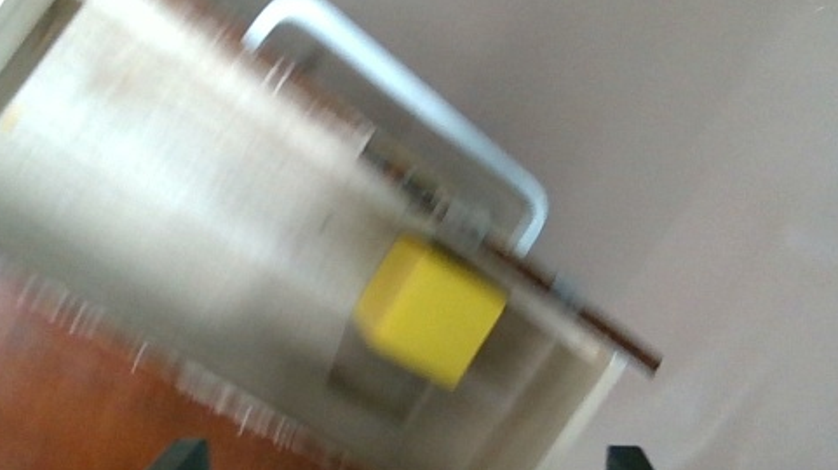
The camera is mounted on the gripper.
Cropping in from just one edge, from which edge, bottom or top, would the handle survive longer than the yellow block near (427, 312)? Bottom
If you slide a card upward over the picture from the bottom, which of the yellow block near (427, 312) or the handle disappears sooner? The yellow block
